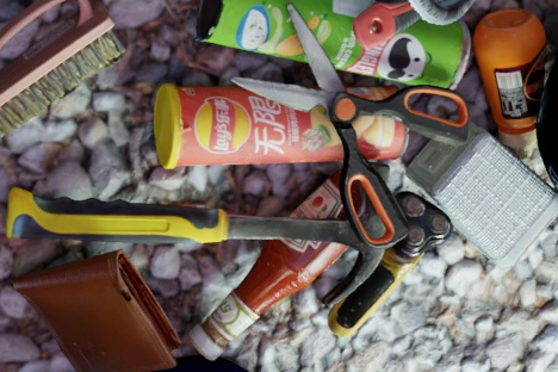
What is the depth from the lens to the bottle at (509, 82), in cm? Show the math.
Edges: (521, 8), (521, 156)
True size parallel to the image plane ≈ 14.0 cm
Size in the image = 156 - 8 = 148 px
Focal length ≈ 1090 px
Distance = focal length * true size / size in the image = 1090 * 14.0 / 148 = 103.1 cm
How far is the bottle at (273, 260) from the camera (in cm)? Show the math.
Edges: (341, 205), (195, 352)
True size parallel to the image plane ≈ 18.8 cm
Size in the image = sqrt((341 - 195)^2 + (352 - 205)^2) = 207 px
Distance = focal length * true size / size in the image = 1090 * 18.8 / 207 = 99.0 cm
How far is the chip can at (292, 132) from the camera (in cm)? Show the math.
Edges: (153, 126), (406, 127)
True size parallel to the image plane ≈ 22.1 cm
Size in the image = sqrt((406 - 153)^2 + (127 - 126)^2) = 253 px
Distance = focal length * true size / size in the image = 1090 * 22.1 / 253 = 95.2 cm
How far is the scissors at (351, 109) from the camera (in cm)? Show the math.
Edges: (288, 5), (469, 134)
True size parallel to the image plane ≈ 18.7 cm
Size in the image = sqrt((469 - 288)^2 + (134 - 5)^2) = 222 px
Distance = focal length * true size / size in the image = 1090 * 18.7 / 222 = 91.8 cm
